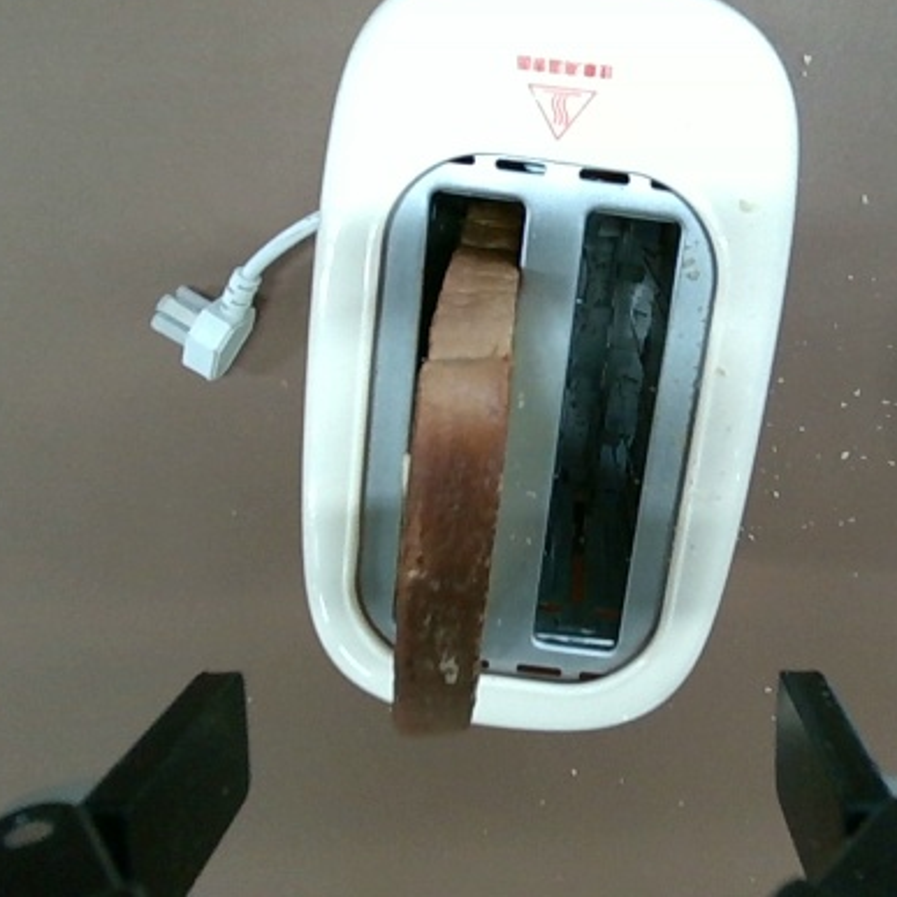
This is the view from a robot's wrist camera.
What translation, sideways and vertical only, points the jaws at the toaster near <552, 330>? Reply in plain English.
Answer: For the TCP to aim directly at the toaster near <552, 330>, the required in-plane correction is 5 millimeters right and 61 millimeters up.
How far forward is the toaster near <552, 330>, measured from the fingertips along where the gripper points? Reply in plain English.
Answer: Along the tool axis, the toaster near <552, 330> sits beyond the tool tip by 85 millimeters.
